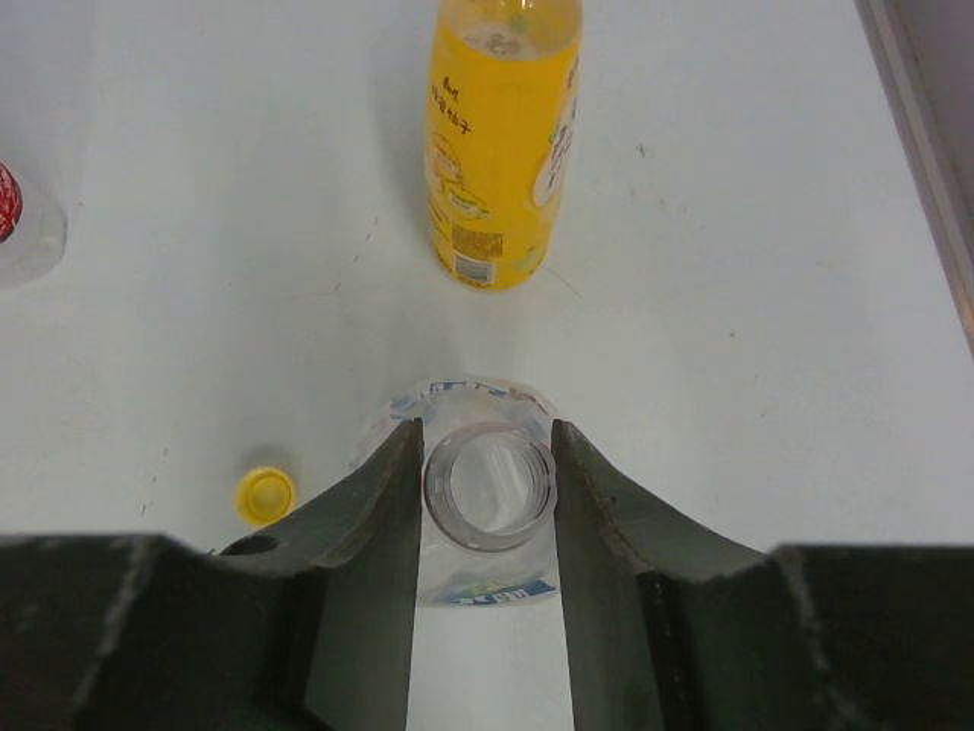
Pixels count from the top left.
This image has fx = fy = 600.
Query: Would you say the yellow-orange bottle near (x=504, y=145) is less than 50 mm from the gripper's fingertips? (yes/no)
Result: No
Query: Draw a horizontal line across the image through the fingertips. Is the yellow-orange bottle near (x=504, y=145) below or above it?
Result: Above
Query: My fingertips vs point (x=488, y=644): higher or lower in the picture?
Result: Higher
